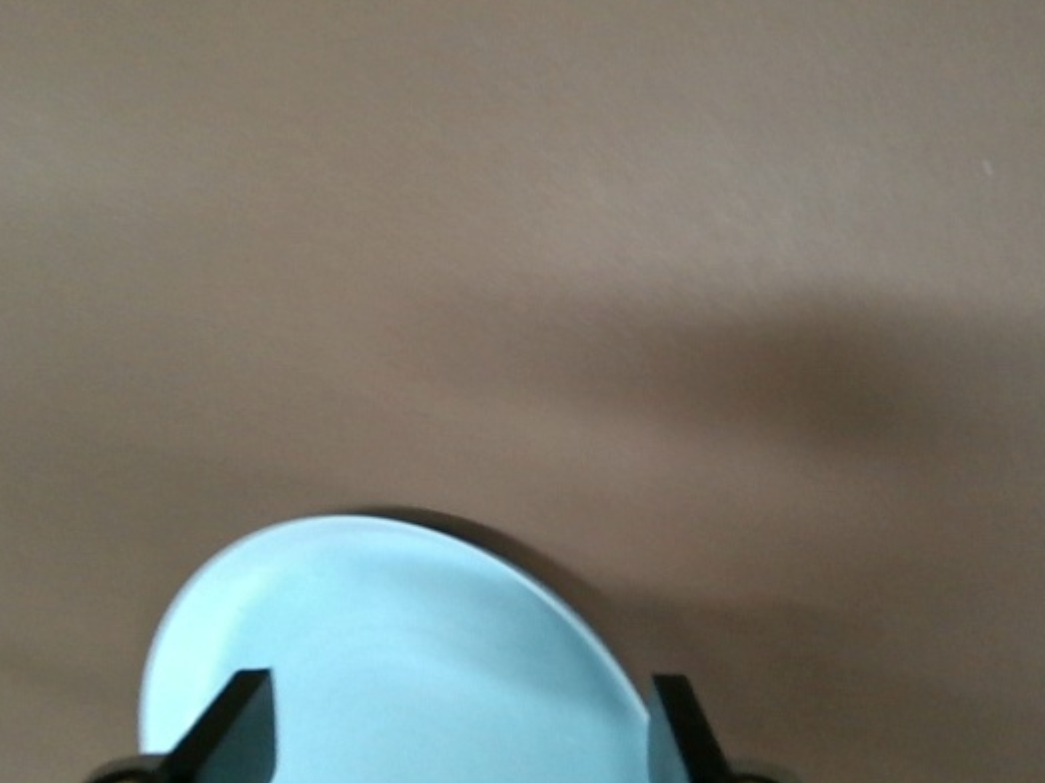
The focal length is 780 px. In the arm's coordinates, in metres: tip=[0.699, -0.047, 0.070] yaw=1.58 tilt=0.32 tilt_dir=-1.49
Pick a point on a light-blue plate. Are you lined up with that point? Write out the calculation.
Light-blue plate: pixel (463, 729)
Where the gripper would land: (546, 605)
Offset right in the image ≈ -0.029 m
Offset up in the image ≈ -0.048 m
Image right, in the arm's axes = (cos(yaw), sin(yaw)) = (cos(1.58), sin(1.58)) = (-0.009, 1.000)
Image up, in the arm's axes = (-sin(yaw), cos(yaw)) = (-1.000, -0.009)
Move = offset right × image right + offset up × image up = -0.029 × (-0.009, 1.000) + (-0.048) × (-1.000, -0.009) = (0.048, -0.029) m
Target = tip + move = (0.699, -0.047) + (0.048, -0.029) = (0.747, -0.076) m
Distance to move = √(0.048² + (-0.029)²) = 0.056 m
Lined up (within 0.02 m)? 0.056 ≥ 0.02, so no
